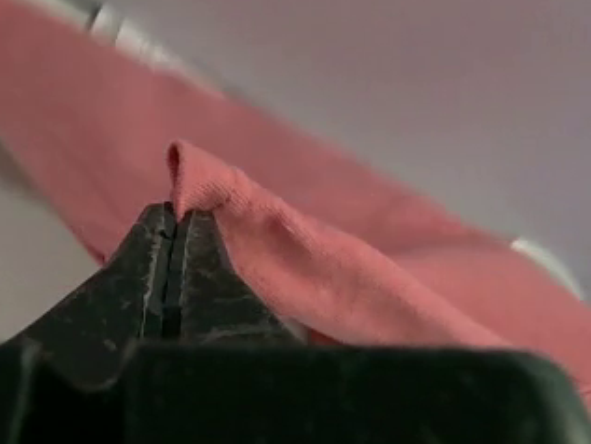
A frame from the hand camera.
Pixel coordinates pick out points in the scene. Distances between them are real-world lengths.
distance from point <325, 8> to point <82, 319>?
52.0 cm.
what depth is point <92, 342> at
8.0 cm.
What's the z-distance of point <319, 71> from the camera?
65.0 cm.
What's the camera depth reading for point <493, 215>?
87.1 cm.
